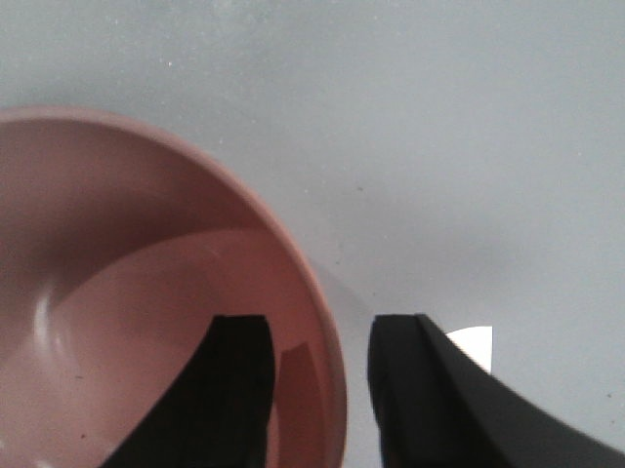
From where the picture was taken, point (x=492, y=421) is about 7.1 cm away.
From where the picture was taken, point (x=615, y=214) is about 16.5 cm away.
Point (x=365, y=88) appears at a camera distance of 16.8 cm.
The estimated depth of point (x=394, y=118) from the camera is 16.9 cm.
